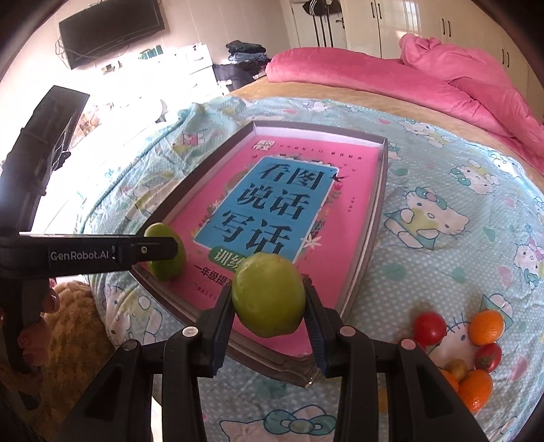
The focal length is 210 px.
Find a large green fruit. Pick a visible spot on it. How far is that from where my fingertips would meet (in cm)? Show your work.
Where the fingertips would meet: pixel (271, 295), depth ≈ 12.9 cm
Large green fruit: pixel (269, 298), depth ≈ 9.9 cm
Forward = object depth - fingertip depth = 9.9 - 12.9 = -3.0 cm
Right of the fingertips ≈ -0.1 cm
Down from the fingertips ≈ -0.7 cm
Straight-line distance = √(forward² + right² + down²) = √((-3.0)² + (-0.1)² + (-0.7)²) = 3.1 cm
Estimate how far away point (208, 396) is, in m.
0.13
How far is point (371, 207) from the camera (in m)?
0.20
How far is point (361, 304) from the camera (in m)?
0.15
